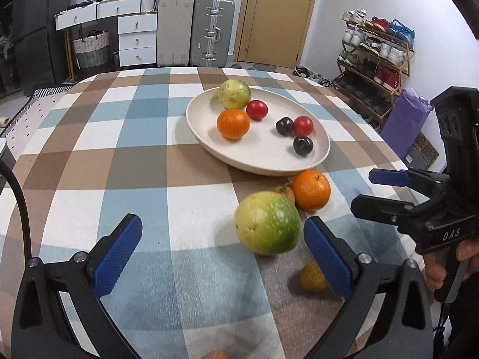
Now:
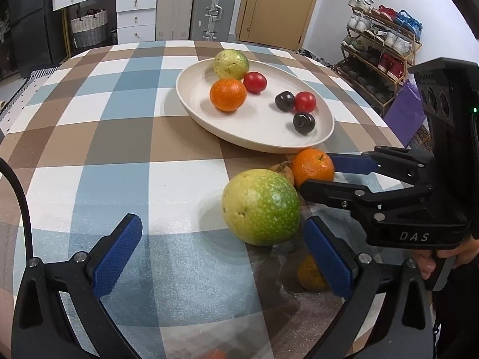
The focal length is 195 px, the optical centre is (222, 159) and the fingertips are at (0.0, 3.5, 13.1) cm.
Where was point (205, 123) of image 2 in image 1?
[214, 151]
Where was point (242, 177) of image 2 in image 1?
[251, 199]
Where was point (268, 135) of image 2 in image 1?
[270, 159]
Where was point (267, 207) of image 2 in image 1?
[273, 223]
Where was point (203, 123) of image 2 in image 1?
[212, 151]
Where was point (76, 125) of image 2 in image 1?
[93, 151]
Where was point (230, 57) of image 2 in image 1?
[233, 88]
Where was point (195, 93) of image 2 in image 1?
[203, 121]
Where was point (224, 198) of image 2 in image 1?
[236, 217]
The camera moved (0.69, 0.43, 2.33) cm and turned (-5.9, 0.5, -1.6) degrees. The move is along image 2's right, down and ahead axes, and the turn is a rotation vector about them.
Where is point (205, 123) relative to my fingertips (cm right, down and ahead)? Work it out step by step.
In image 1: (214, 151)
Lens distortion: small
Without the rotation = (214, 151) rotated by (5.9, -0.5, 1.6) degrees = (213, 130)
Parallax in x = 213 - 205 = 8 px, too small to triangulate
Estimated depth ≈ 16.4 cm
Right of the camera = (x - centre x) * depth / focal length = (205 - 222) * 16.4 / 195 = -1.4 cm
Down from the camera = (y - centre y) * depth / focal length = (123 - 159) * 16.4 / 195 = -3.0 cm
Offset = (right, down, depth) - fingertips = (-1.4, -3.0, 16.4) - (0.0, 3.5, 13.1) = (-1.4, -6.5, 3.3) cm
Between the fingers? no
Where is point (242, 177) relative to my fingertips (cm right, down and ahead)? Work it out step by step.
In image 1: (251, 199)
Lens distortion: small
Without the rotation = (251, 199) rotated by (5.9, -0.5, 1.6) degrees = (248, 179)
Parallax in x = 248 - 242 = 6 px, too small to triangulate
Estimated depth ≈ 11.4 cm
Right of the camera = (x - centre x) * depth / focal length = (242 - 222) * 11.4 / 195 = 1.2 cm
Down from the camera = (y - centre y) * depth / focal length = (177 - 159) * 11.4 / 195 = 1.1 cm
Offset = (right, down, depth) - fingertips = (1.2, 1.1, 11.4) - (0.0, 3.5, 13.1) = (1.2, -2.4, -1.7) cm
Between the fingers? no
